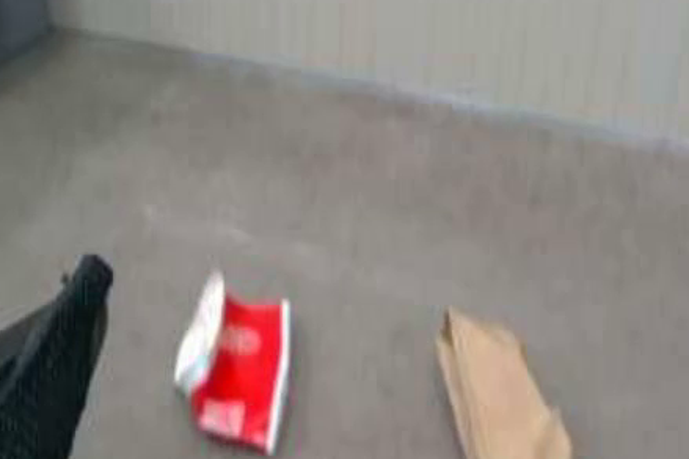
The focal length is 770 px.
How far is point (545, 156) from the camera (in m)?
1.12
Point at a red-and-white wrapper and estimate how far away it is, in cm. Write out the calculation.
Pixel: (233, 354)
Opposite edges: (182, 342), (286, 378)
Apparent size = sqrt((286 - 182)^2 + (378 - 342)^2) = 110 px
Actual size ≈ 10.0 cm
Distance from the camera = focal length * actual size / apparent size = 770 * 10.0 / 110 = 70.0 cm
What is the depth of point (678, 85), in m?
1.14
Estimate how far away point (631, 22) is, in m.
1.12
